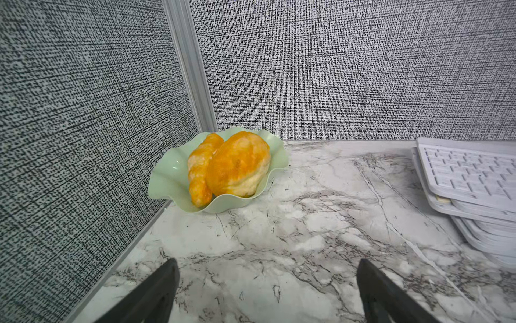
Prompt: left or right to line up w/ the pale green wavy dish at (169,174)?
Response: left

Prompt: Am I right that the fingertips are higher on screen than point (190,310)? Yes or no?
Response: Yes

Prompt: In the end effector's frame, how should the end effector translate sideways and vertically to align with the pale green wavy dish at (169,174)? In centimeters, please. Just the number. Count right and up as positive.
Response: -16.0, -6.4

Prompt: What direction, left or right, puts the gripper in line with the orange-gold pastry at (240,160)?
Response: left

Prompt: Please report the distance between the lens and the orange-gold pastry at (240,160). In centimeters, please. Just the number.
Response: 24.1

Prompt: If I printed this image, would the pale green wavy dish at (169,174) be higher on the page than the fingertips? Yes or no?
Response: Yes

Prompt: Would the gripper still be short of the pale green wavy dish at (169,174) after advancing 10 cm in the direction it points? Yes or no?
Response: Yes

